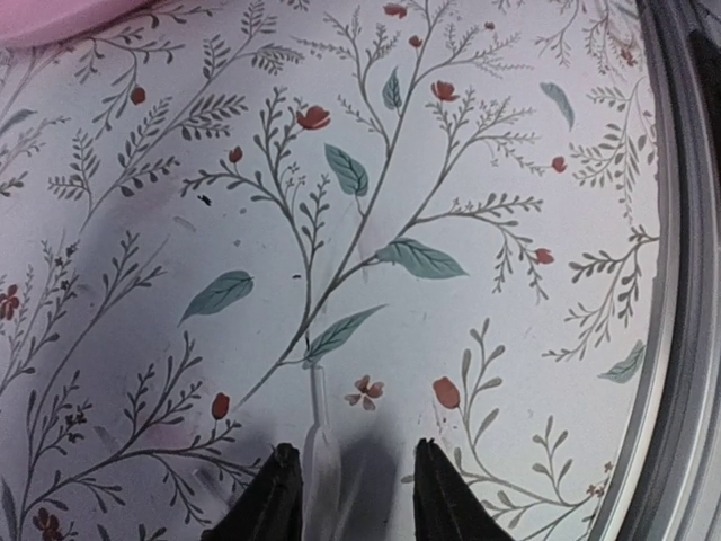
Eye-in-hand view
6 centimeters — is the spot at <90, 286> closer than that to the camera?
No
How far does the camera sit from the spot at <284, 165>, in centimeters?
13.1 centimeters
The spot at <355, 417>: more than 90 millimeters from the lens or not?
Yes
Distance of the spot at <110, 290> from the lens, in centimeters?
11.4 centimeters
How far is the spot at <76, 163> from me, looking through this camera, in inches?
4.9 inches
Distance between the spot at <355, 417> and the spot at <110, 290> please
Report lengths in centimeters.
9.2 centimeters
